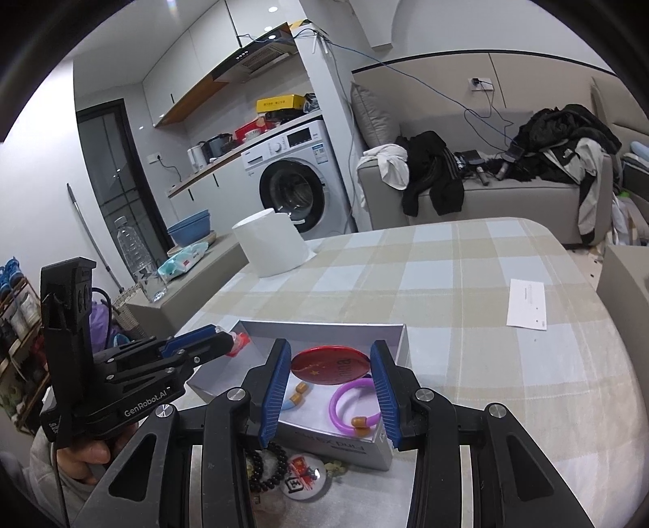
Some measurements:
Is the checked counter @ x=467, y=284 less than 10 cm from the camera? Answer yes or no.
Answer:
no
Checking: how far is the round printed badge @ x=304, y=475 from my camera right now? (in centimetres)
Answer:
14.8 cm
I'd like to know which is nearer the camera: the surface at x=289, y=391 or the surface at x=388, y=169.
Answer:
the surface at x=289, y=391
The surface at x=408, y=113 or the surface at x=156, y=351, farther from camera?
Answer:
the surface at x=408, y=113
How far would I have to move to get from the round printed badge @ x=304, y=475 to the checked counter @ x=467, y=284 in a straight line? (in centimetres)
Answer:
28.2 cm
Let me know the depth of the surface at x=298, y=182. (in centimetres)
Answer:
142.7 cm
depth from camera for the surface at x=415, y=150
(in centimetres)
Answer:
109.3 cm
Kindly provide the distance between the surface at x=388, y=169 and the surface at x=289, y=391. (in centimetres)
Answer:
100.3 cm
